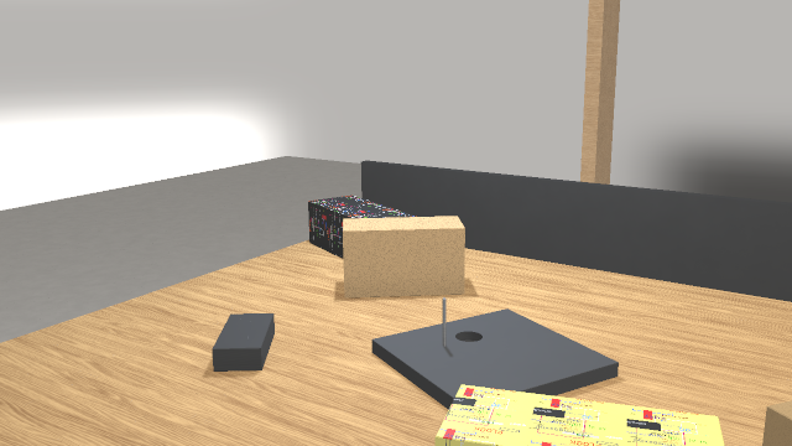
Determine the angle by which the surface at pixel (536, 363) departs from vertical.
90°.

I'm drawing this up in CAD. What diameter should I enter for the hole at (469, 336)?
0.034 m.

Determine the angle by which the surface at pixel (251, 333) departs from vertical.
90°.

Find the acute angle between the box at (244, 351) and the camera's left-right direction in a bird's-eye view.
88°.

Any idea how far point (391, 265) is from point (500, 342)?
0.261 m.

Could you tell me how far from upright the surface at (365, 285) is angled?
0°.

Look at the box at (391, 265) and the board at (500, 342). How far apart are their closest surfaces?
0.121 m.

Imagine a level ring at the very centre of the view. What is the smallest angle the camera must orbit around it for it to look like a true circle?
76°.

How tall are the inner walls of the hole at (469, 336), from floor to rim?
0.012 m.

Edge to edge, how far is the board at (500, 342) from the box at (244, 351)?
0.129 m.

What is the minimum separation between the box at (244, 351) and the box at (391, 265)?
0.161 m.

